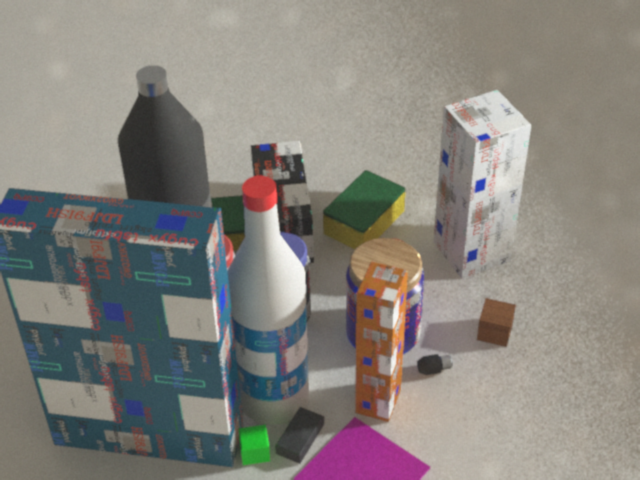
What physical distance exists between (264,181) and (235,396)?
24.0 centimetres

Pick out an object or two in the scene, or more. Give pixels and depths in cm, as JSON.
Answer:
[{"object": "bottle", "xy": [268, 313], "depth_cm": 105.8}, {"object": "box", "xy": [480, 182], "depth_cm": 122.5}]

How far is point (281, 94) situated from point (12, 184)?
0.390m

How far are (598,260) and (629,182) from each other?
15.3cm

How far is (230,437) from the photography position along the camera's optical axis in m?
1.112

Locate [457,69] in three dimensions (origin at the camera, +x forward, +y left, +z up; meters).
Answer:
(1.621, -0.198, 0.246)

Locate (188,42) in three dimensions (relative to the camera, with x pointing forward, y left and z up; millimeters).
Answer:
(1679, 196, 295)

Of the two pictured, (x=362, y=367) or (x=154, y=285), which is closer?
(x=154, y=285)

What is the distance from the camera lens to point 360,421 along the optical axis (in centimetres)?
117.8

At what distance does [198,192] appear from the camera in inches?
46.33

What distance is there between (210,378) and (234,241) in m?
0.334

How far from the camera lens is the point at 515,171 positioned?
4.064ft

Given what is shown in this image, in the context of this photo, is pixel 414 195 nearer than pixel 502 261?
No

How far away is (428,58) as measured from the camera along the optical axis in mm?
1641

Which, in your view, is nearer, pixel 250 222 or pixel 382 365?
pixel 250 222

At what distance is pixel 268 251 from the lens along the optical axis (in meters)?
1.031

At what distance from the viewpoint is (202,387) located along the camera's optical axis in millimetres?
1056

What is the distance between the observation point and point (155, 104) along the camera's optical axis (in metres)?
1.107
